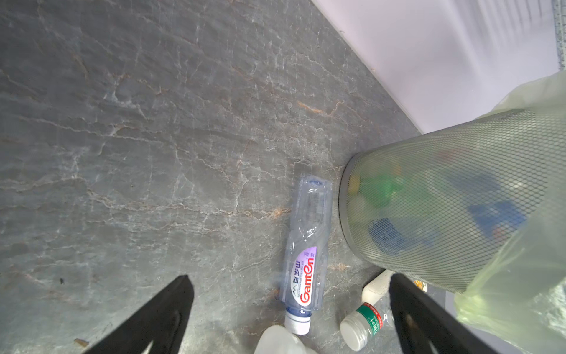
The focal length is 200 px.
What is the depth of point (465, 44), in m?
0.41
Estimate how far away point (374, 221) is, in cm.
30.3
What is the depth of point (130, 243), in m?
0.19
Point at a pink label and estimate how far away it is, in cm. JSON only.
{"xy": [303, 268], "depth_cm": 24.2}
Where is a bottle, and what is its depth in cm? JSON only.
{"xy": [301, 290], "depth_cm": 23.7}
